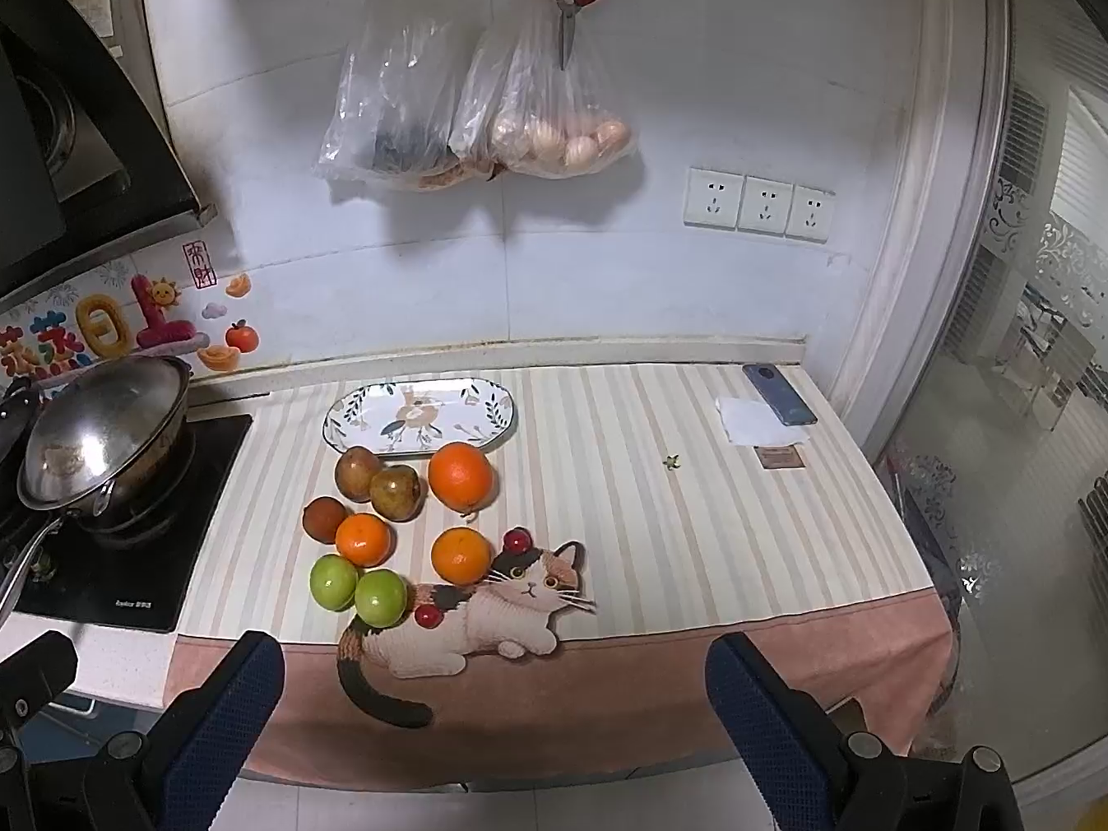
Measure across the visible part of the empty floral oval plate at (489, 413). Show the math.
Physical size ~ 28.6 cm
Edges: (322, 425), (517, 415)
Apparent size = sqrt((517 - 322)**2 + (425 - 415)**2) = 195 px
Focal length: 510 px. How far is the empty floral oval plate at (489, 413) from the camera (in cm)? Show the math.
Distance = focal length * physical size / apparent size = 510 * 28.6 / 195 = 74.8 cm
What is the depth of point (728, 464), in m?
0.657
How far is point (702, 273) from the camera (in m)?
0.703
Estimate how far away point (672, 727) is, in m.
0.481
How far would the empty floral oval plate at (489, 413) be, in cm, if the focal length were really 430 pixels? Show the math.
Distance = focal length * physical size / apparent size = 430 * 28.6 / 195 = 63.1 cm
